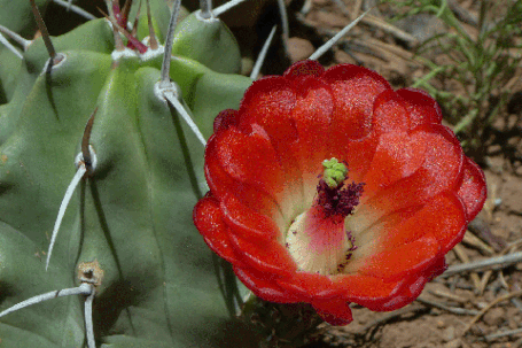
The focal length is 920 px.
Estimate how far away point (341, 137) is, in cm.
16.6
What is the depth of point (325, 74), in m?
0.160
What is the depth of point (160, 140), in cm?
15.7
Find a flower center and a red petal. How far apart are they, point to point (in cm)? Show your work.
Flower center: pixel (326, 224), depth ≈ 16.1 cm
Red petal: pixel (418, 226), depth ≈ 15.5 cm
Gap in the image plane ≈ 1.5 cm
Depth gap = 16.1 − 15.5 = 0.6 cm
Total distance = √(gap in the image plane² + depth gap²) = √(1.5² + 0.6²) = 1.6 cm
